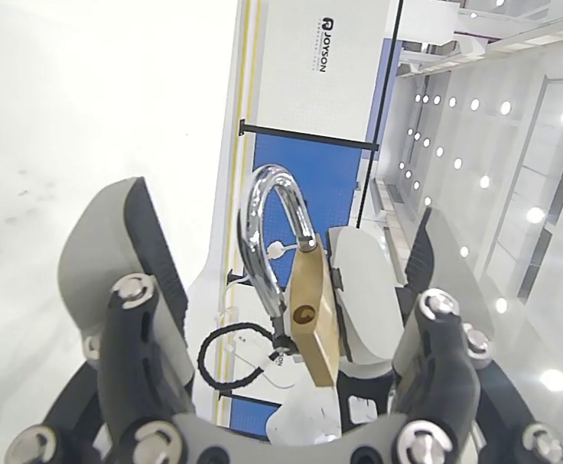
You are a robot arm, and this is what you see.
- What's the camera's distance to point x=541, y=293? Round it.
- 235 in
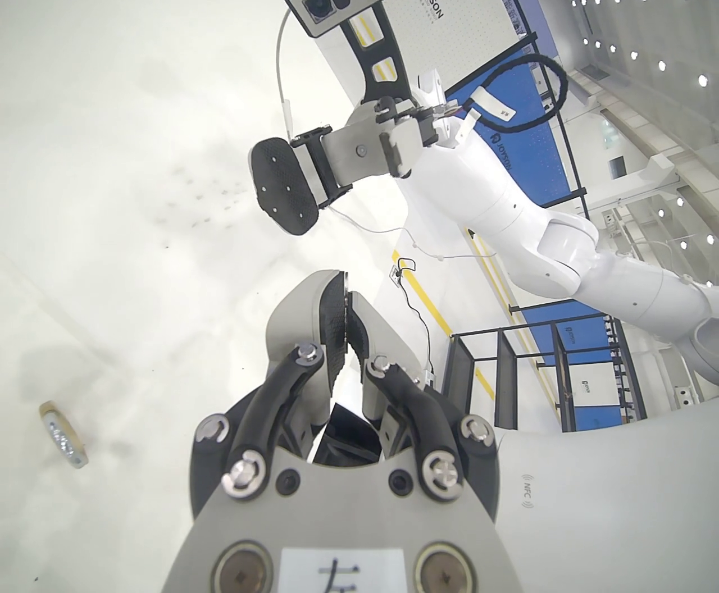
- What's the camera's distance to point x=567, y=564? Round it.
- 10 in
